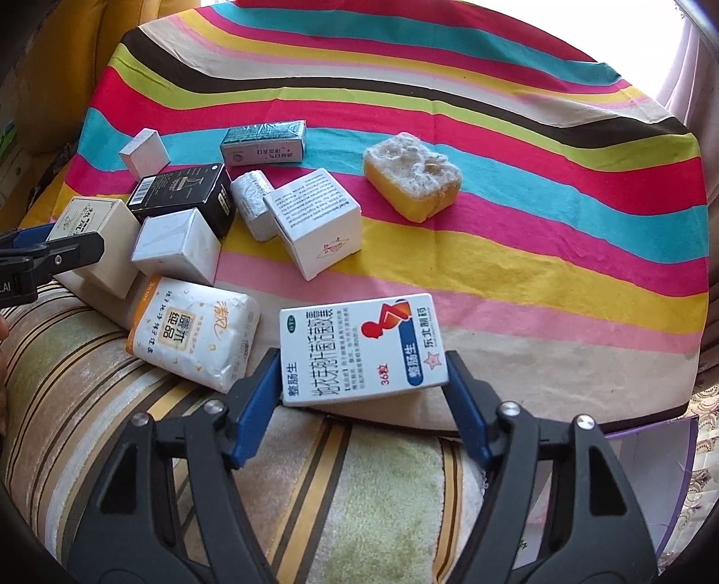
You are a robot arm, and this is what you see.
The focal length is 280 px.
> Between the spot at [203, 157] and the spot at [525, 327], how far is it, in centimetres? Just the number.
30.9
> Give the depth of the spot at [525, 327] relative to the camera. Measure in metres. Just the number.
0.152
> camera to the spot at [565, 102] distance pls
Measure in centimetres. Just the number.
27.6
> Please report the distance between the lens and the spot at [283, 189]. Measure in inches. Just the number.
5.6
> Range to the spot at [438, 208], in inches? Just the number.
7.1
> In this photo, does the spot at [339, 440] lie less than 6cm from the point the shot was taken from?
no
